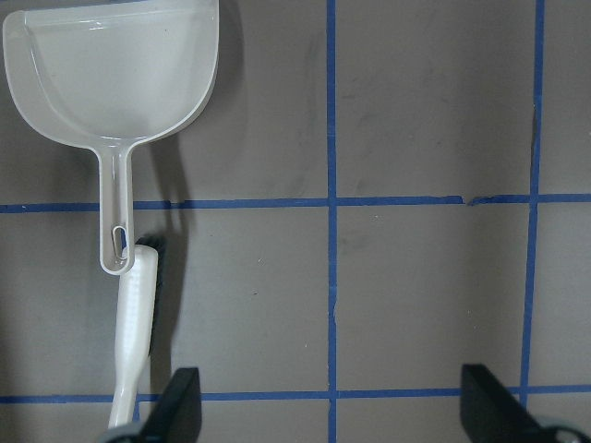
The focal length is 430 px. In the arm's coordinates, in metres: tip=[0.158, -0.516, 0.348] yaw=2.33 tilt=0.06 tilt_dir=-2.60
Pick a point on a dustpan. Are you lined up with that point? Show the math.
Dustpan: pixel (109, 77)
Going straight down, the gripper lands at: (306, 258)
Offset right in the picture ≈ -0.218 m
Offset up in the picture ≈ 0.210 m
Picture right, in the arm's axes = (cos(yaw), sin(yaw)) = (cos(2.33), sin(2.33)) = (-0.688, 0.725)
Picture up, in the arm's axes = (-sin(yaw), cos(yaw)) = (-0.725, -0.688)
Move = offset right * picture right + offset up * picture up = -0.218 * (-0.688, 0.725) + 0.210 * (-0.725, -0.688) = (-0.002, -0.303) m
New position = tip + move = (0.158, -0.516) + (-0.002, -0.303) = (0.156, -0.819) m
Length of the move = sqrt((-0.002)^2 + (-0.303)^2) = 0.303 m
Lined up (within 0.02 m)? 0.303 >= 0.02, so no
